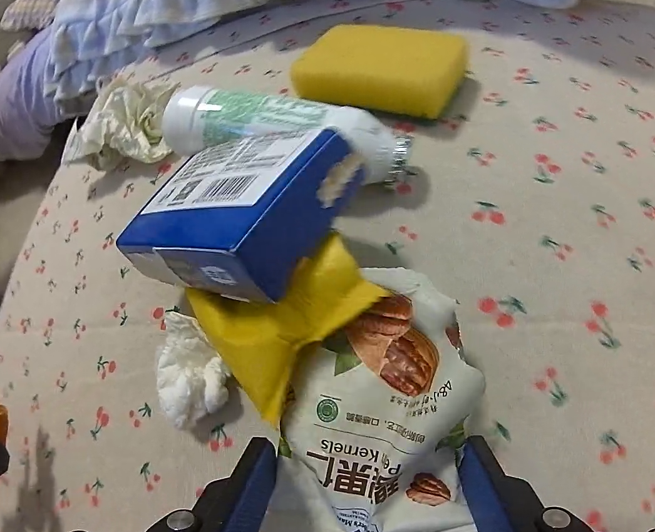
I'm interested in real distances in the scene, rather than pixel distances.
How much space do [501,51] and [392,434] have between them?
24.7 cm

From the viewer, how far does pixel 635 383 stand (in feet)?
0.35

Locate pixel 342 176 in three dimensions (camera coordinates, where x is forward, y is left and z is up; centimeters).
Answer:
(12.2, -0.4, 2.9)

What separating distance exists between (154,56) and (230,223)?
13.48 inches

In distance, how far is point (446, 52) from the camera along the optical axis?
0.18m

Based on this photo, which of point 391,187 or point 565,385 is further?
point 391,187

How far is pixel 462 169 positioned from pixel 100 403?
0.21 metres

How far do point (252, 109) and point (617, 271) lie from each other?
0.556 ft

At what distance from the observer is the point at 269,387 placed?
0.12 metres

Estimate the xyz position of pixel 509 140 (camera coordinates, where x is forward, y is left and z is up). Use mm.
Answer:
(174, -88, 68)

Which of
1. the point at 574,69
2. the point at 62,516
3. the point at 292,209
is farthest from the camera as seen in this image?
the point at 574,69

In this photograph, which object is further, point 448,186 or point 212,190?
point 448,186

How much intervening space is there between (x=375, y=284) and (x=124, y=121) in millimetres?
218

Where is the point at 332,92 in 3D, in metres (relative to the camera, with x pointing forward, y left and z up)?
(0.198, 0.000, 0.097)

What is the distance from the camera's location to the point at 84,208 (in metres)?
0.25

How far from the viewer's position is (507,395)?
120 mm

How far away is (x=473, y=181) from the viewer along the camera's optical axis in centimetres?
16.7

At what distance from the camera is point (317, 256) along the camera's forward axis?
11.8 centimetres

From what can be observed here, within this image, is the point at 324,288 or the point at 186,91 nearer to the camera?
the point at 324,288

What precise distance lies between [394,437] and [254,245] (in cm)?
6.5

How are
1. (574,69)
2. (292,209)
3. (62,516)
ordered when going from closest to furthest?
(292,209) < (62,516) < (574,69)

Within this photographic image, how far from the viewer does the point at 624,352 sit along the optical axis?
0.370 ft

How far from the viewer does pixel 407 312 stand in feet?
0.36
